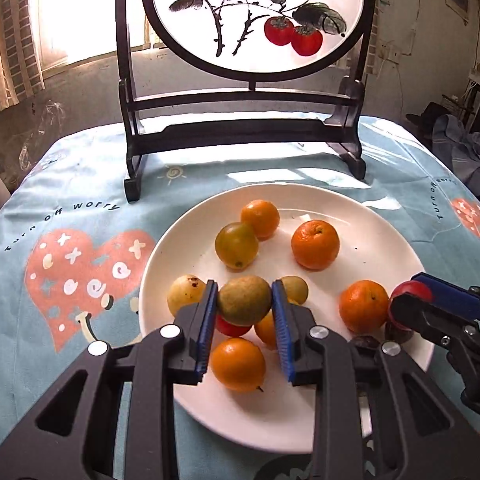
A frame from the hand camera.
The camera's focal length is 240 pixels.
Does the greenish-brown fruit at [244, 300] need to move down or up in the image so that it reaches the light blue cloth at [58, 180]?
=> up
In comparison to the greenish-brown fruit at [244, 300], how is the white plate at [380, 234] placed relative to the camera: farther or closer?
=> farther
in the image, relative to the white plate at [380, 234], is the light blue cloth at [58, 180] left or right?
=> left
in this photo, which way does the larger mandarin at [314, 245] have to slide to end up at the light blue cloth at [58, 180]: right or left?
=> left
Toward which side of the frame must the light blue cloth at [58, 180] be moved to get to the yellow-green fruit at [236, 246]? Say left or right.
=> right
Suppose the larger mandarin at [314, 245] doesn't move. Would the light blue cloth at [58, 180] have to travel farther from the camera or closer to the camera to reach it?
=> closer
